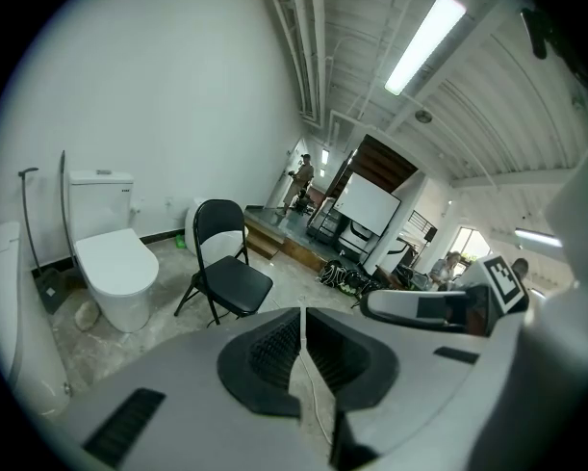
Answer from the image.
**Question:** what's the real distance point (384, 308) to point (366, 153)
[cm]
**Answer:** It's about 350.1 centimeters.

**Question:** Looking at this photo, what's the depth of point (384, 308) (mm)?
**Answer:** The depth is 117 millimeters.

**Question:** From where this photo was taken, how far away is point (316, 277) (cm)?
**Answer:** Its depth is about 232.6 centimeters.

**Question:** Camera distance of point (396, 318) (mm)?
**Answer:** Its depth is about 106 millimeters.

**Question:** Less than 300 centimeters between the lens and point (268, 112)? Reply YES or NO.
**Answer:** YES

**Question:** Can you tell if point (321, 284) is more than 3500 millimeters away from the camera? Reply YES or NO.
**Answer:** NO

